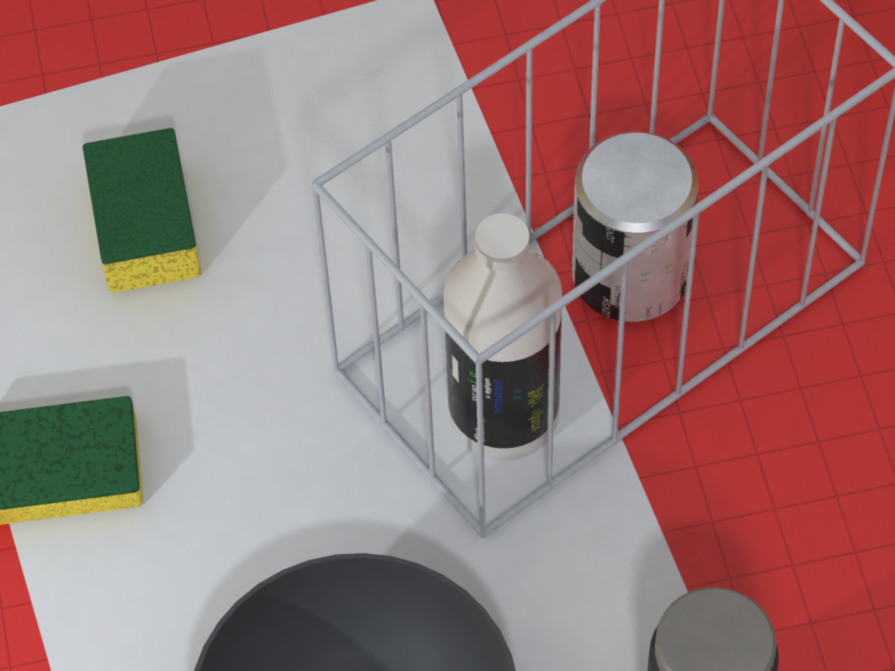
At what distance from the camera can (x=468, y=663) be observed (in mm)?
1526

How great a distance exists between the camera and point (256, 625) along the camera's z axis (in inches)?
60.00

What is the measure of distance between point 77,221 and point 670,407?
1.323 feet

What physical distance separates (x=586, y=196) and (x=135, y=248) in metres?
0.288

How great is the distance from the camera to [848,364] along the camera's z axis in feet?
5.444

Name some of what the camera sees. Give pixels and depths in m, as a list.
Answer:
- can (626, 213): 1.589 m

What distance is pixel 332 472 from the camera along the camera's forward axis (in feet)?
5.340

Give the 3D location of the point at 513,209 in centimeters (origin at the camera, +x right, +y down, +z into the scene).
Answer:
(4.3, -8.1, 172.4)

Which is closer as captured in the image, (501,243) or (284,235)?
(501,243)

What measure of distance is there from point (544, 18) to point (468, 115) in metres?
0.096

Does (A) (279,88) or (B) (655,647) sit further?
(A) (279,88)

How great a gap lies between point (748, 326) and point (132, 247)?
389 millimetres

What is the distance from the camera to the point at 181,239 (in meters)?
1.670

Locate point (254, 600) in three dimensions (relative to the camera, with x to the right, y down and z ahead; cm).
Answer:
(-10.9, 15.0, 151.1)

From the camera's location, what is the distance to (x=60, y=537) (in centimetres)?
160.9

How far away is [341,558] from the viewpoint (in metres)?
1.516

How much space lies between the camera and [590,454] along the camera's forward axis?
1.623 metres

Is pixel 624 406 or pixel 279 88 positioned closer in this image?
pixel 624 406
